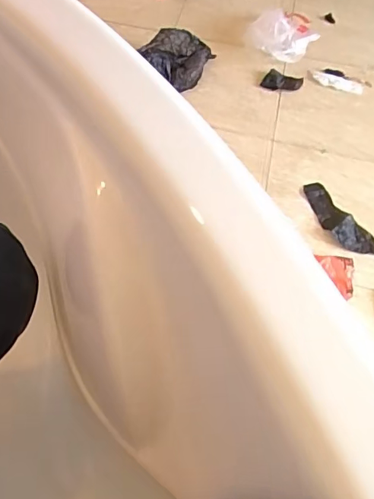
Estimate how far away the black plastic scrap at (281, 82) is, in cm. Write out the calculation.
Edge pixels: (263, 77), (299, 88)
Physical size ≈ 9.2 cm
Size in the image = √((299 − 263)² + (88 − 77)²) = 38 px
Focal length ≈ 460 px
Depth = focal length × physical size / size in the image = 460 × 9.2 / 38 = 111.4 cm
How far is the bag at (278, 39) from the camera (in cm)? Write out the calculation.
Edge pixels: (251, 23), (305, 54)
Physical size ≈ 15.6 cm
Size in the image = √((305 − 251)² + (54 − 23)²) = 62 px
Depth = focal length × physical size / size in the image = 460 × 15.6 / 62 = 115.7 cm
